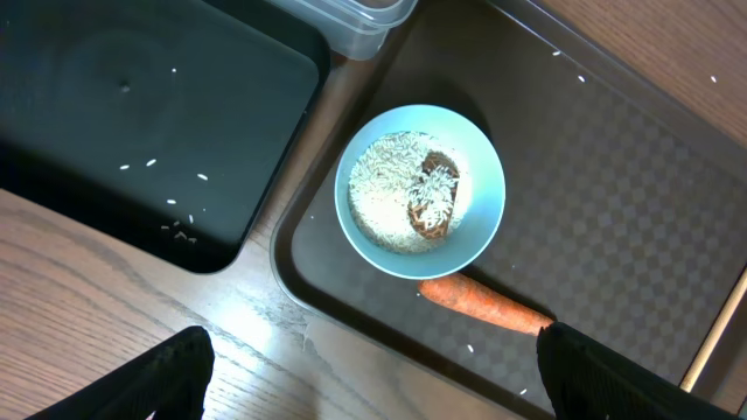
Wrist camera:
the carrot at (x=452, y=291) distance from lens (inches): 11.2
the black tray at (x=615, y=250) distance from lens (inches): 13.1
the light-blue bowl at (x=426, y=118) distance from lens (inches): 11.0
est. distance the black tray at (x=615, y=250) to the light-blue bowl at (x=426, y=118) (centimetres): 21.0
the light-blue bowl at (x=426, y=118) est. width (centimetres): 12.1
